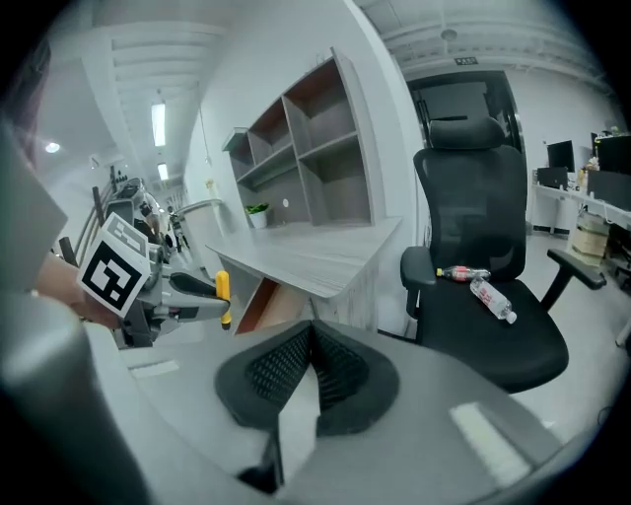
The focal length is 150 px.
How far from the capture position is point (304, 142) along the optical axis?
51.1 centimetres

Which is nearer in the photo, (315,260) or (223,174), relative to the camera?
(315,260)

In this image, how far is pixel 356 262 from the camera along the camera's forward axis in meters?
0.246

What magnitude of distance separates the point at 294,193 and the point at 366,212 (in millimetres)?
399

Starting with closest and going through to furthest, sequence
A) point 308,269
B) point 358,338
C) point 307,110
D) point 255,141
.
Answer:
point 358,338, point 308,269, point 307,110, point 255,141

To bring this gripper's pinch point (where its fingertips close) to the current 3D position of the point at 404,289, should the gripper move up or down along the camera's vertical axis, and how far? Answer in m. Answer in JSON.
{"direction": "down", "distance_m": 0.120}

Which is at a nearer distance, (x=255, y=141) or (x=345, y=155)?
(x=345, y=155)

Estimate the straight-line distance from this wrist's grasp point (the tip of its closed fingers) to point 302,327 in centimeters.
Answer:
1.2

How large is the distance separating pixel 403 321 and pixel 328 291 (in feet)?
2.144

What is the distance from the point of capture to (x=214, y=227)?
4.094 ft

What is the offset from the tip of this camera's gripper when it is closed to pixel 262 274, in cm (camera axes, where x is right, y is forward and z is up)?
(-9.6, 18.4, -0.2)

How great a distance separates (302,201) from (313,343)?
71.2 centimetres

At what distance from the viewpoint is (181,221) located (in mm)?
1241

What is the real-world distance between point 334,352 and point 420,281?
0.934 ft

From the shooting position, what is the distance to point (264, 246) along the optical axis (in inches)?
18.45

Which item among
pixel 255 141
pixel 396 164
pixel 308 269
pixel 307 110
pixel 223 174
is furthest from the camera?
pixel 223 174

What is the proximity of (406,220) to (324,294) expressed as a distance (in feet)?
1.416

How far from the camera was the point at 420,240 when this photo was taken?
0.661m

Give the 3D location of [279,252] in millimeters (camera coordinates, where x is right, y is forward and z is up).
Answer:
(-87, 374, -14)

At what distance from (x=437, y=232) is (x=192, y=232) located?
1737 millimetres

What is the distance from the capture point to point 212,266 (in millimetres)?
1257

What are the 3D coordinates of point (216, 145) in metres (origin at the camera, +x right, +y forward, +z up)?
(-0.965, 1.154, 1.015)

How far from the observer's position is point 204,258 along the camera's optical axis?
1.221 metres

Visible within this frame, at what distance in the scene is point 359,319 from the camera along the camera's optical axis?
1.529 ft

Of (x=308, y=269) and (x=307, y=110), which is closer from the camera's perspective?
(x=308, y=269)

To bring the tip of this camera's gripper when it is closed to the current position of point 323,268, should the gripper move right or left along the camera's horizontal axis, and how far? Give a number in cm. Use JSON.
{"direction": "right", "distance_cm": 2.5}

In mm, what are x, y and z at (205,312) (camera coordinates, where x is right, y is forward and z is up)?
(-140, 160, -84)
